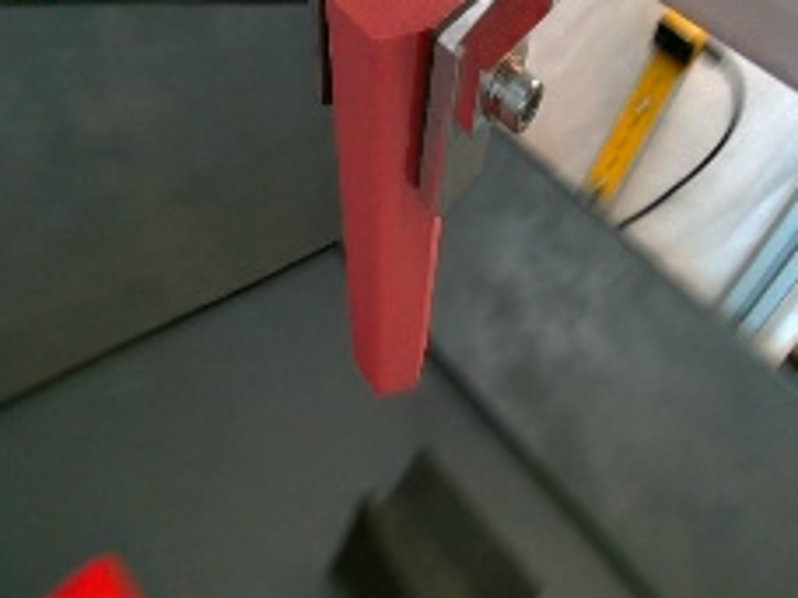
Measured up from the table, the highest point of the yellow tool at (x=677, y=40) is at 30 cm.
